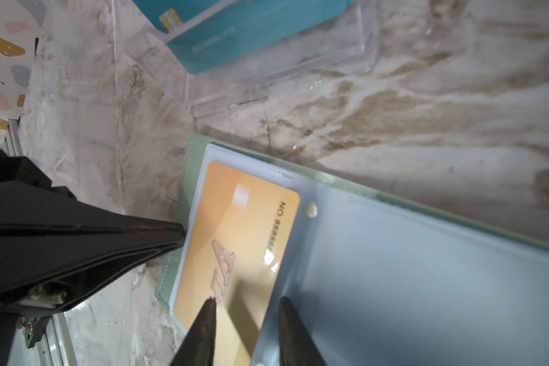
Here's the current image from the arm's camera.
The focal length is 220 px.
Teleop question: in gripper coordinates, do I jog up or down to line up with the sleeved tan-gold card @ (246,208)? up
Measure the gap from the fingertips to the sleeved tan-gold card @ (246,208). 1.6 inches
